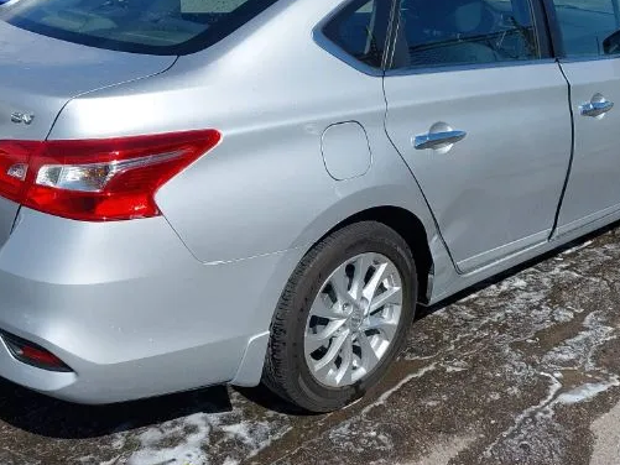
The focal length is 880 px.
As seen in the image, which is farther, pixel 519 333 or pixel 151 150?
pixel 519 333

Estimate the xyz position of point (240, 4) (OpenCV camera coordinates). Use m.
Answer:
(-0.23, -0.77, 2.97)

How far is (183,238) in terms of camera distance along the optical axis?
8.27 ft

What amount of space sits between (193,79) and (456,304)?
2.03 metres

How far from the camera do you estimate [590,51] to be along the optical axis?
3.87m

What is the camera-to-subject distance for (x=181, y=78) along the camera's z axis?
2.57 meters

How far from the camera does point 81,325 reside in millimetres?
2494

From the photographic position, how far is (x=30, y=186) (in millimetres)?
2463

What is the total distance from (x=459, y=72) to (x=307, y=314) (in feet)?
3.61

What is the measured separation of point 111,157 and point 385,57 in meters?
1.10

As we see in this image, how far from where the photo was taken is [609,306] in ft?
13.6

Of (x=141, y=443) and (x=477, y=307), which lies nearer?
(x=141, y=443)

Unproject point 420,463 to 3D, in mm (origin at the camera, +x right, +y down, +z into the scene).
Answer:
(373, 777, 2995)

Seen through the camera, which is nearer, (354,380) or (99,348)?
(99,348)

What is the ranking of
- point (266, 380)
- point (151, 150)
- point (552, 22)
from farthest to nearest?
point (552, 22), point (266, 380), point (151, 150)

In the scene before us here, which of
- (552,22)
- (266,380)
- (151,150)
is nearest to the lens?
(151,150)

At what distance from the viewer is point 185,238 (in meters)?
2.52

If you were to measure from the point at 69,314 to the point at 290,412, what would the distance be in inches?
42.6

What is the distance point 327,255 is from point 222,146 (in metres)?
0.56

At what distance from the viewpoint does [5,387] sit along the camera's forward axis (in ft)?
11.1

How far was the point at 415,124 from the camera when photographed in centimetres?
306

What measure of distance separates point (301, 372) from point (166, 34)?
122 cm

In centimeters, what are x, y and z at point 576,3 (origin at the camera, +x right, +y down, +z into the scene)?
(120, -104, 390)
